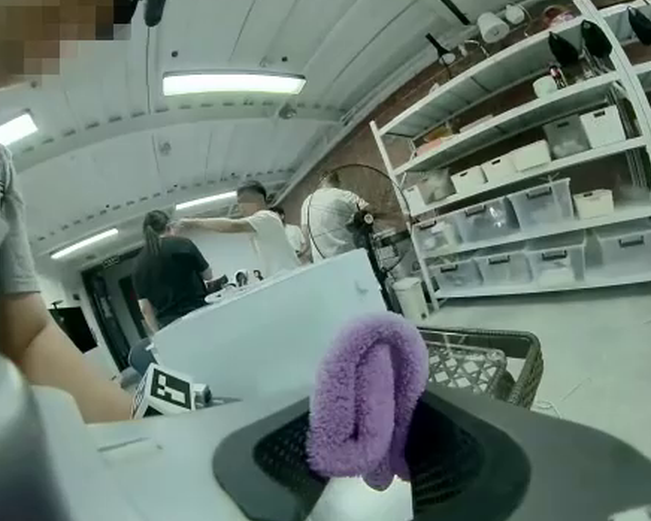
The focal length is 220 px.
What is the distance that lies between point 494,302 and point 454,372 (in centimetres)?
175.4

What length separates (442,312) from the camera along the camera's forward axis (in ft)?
6.20

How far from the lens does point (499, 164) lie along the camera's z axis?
3.857 ft

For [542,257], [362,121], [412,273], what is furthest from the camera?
[362,121]

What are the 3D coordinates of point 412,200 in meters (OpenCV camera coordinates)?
(0.766, -0.550, 1.882)

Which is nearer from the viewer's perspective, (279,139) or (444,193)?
(444,193)

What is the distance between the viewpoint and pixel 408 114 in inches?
64.39

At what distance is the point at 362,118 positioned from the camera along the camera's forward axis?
274.3 cm

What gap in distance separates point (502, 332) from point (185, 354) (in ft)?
1.85

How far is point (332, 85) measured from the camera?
2.40 m

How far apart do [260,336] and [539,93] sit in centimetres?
203.6

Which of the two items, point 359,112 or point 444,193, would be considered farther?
point 359,112

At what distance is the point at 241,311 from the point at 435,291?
6.734 ft

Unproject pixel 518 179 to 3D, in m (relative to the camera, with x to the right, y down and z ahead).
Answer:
(1.237, -0.564, 1.092)

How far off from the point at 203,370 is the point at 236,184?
14.479 feet

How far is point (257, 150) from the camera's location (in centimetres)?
347.8

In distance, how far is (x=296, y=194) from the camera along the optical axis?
4762 mm

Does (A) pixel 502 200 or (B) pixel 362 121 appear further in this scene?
(B) pixel 362 121

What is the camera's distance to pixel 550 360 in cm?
76.0

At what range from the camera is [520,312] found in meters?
1.25

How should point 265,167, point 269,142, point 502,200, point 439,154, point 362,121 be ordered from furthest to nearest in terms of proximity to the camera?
1. point 265,167
2. point 269,142
3. point 362,121
4. point 439,154
5. point 502,200

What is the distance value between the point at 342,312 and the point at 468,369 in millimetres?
275

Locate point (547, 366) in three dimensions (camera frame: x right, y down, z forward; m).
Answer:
(1.131, 0.567, 0.742)
